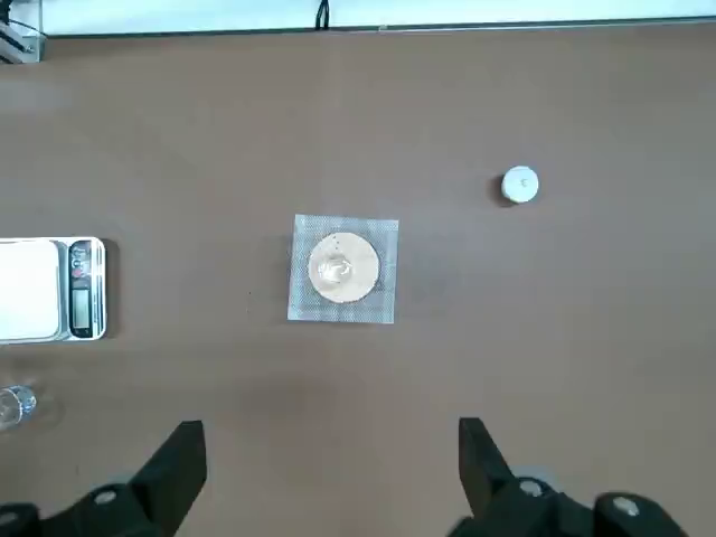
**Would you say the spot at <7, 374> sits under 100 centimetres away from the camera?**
yes

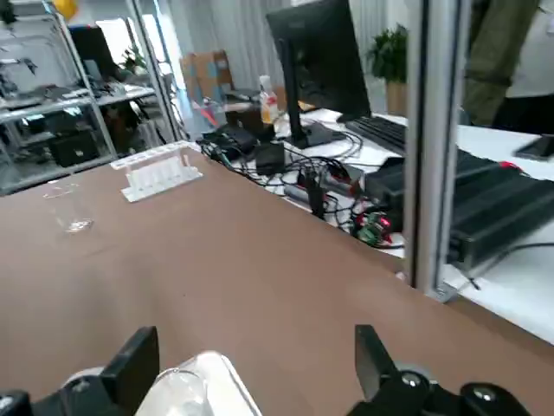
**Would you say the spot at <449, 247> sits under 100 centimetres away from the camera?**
yes

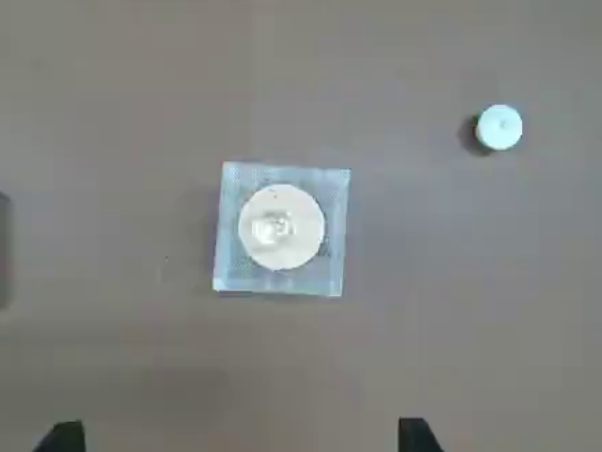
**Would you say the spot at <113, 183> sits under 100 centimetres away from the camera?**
yes

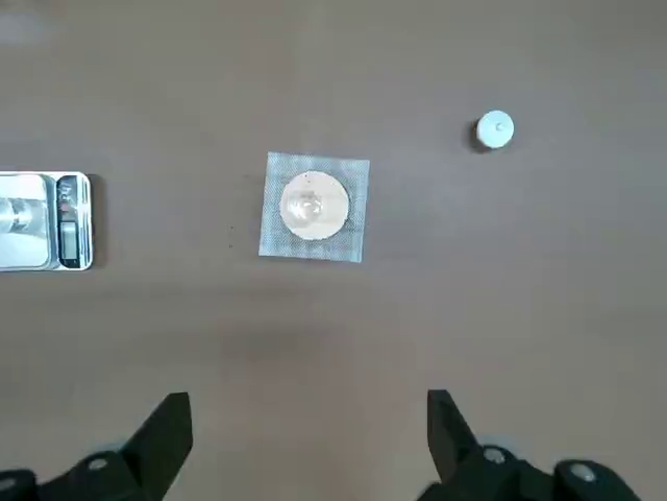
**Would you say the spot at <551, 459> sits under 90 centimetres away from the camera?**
yes

